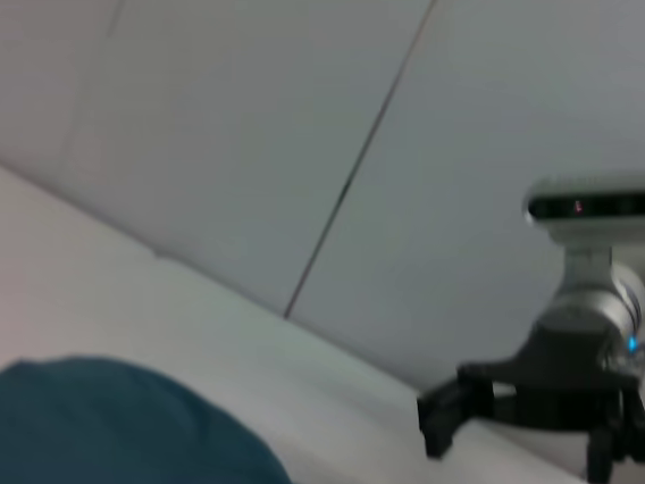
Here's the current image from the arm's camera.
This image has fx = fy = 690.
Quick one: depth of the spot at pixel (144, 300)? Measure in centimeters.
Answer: 71.5 centimeters
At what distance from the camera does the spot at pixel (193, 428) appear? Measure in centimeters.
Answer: 46.7 centimeters
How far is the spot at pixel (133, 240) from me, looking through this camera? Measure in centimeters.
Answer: 91.4 centimeters
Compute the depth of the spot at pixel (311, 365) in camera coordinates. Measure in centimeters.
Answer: 75.1 centimeters
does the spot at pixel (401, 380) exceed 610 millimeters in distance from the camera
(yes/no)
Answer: yes
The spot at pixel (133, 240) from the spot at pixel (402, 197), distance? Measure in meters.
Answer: 0.359 meters
